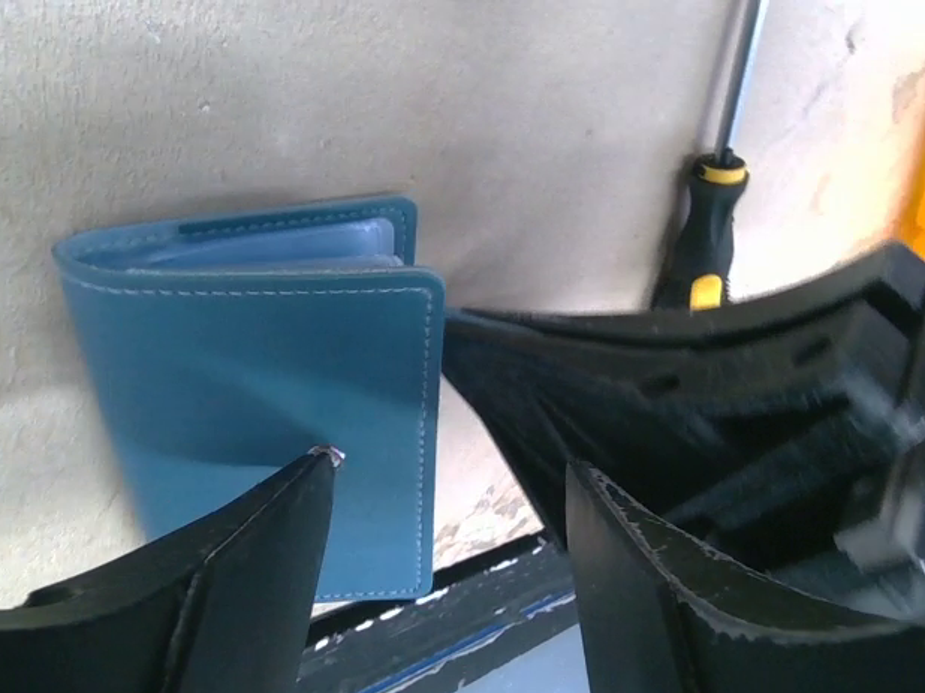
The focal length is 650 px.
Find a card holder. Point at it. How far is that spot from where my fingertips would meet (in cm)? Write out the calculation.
Where the fingertips would meet: pixel (445, 470), depth ~ 14.8 cm
Card holder: pixel (261, 318), depth ~ 11.9 cm
Ahead = object depth - fingertip depth = 11.9 - 14.8 = -2.9 cm
Right of the fingertips ~ -3.3 cm
Down from the fingertips ~ -3.3 cm
Distance = sqrt(ahead**2 + right**2 + down**2) = sqrt((-2.9)**2 + (-3.3)**2 + (-3.3)**2) = 5.5 cm
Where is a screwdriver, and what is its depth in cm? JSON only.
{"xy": [692, 285], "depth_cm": 24.8}
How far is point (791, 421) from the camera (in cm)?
12.0
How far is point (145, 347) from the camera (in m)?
0.12
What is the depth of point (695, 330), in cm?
15.3
